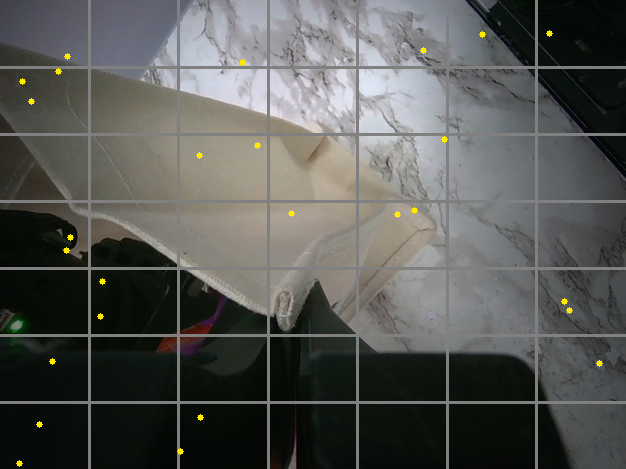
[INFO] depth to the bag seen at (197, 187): 7.8 inches
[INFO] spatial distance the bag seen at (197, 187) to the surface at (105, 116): 2.0 inches
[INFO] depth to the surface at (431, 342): 12.6 inches
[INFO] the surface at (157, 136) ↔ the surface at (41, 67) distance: 2.1 inches
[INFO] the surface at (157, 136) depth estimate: 7.3 inches
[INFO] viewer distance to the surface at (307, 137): 12.9 inches
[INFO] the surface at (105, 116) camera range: 6.4 inches
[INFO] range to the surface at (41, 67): 5.5 inches
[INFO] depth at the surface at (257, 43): 14.8 inches
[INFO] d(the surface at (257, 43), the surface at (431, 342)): 12.8 inches
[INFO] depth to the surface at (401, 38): 12.2 inches
